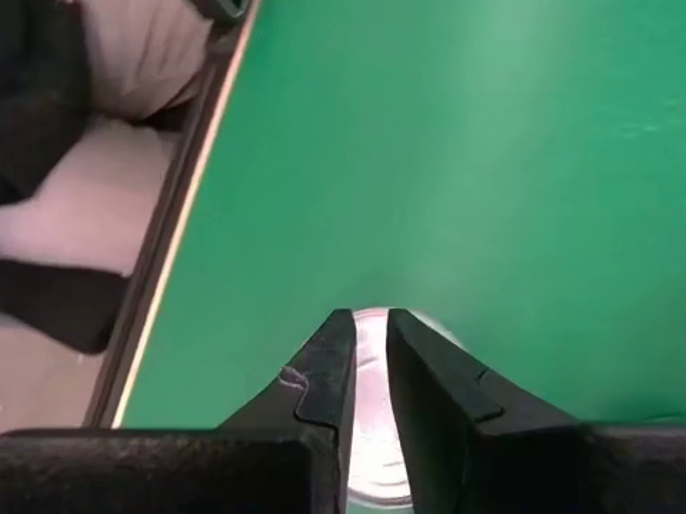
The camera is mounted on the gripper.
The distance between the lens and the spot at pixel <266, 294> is 266 millimeters.
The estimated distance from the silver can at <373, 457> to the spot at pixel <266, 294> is 107 millimeters.
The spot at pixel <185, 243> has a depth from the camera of 286 millimeters.
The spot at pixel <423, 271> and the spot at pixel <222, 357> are 124 millimeters apart.
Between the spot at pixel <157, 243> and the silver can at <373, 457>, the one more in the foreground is the silver can at <373, 457>.
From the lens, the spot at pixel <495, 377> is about 73 millimeters away.
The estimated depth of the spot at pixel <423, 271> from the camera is 247 millimeters.
